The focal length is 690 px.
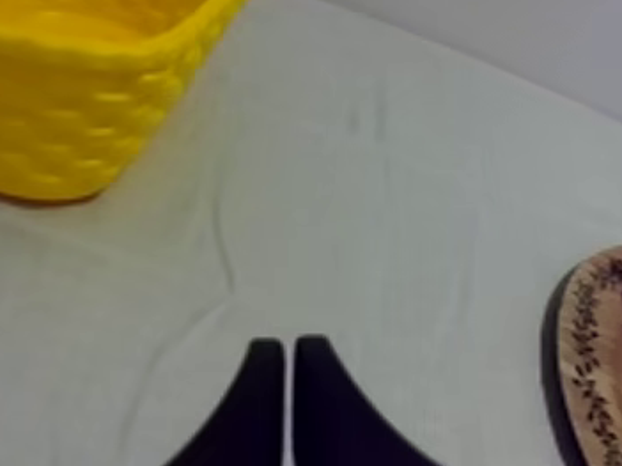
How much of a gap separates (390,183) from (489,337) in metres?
0.14

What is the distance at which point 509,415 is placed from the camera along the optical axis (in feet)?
1.20

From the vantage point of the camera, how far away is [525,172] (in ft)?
1.85

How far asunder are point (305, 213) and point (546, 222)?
0.21 meters

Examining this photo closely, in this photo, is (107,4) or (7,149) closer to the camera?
(7,149)

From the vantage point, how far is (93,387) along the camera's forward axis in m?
0.30

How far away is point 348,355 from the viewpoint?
365 millimetres

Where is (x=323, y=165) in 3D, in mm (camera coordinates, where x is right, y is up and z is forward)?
(9, 47, 479)

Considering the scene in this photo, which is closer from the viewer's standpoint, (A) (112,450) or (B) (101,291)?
(A) (112,450)

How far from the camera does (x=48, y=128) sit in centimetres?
31.5

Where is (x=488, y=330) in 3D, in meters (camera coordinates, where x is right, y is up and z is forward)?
(0.109, -0.060, 0.411)

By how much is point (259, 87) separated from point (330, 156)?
0.09 m

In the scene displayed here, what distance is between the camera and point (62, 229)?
36.2cm

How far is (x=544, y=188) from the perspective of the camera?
55.6 centimetres

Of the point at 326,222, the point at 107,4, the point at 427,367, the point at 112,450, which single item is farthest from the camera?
the point at 107,4

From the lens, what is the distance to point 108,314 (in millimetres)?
333

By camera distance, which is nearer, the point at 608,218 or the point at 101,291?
the point at 101,291

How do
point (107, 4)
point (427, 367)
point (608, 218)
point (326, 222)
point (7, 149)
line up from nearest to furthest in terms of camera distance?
point (7, 149), point (427, 367), point (326, 222), point (107, 4), point (608, 218)

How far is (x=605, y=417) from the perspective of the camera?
1.235 feet

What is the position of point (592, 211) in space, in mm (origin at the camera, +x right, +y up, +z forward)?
(243, 18, 556)

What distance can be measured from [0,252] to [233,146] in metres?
0.18

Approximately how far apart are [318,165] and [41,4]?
0.24 meters

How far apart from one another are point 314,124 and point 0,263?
0.859 ft
